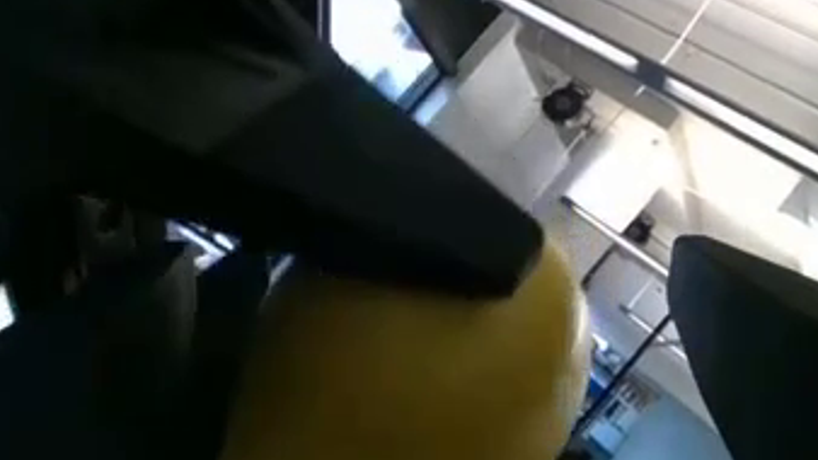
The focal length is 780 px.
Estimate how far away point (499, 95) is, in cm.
530.1
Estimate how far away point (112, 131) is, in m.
0.091
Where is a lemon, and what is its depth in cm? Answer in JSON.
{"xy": [410, 395], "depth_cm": 8.4}
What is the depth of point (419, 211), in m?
0.088
